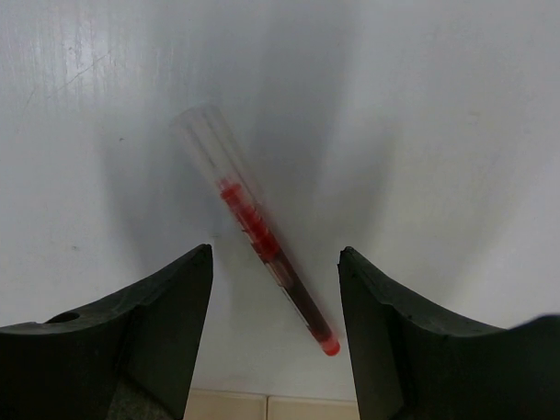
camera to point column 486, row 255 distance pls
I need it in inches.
Roughly 6.3 inches from the viewpoint.
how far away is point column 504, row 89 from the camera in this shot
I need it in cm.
It's about 11.8 centimeters away.
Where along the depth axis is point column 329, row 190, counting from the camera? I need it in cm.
14.1 centimeters from the camera.
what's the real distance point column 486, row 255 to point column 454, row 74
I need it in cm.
8.6 centimeters
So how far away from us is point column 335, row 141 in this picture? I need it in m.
Its depth is about 0.129 meters.
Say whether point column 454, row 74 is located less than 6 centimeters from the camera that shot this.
Nope
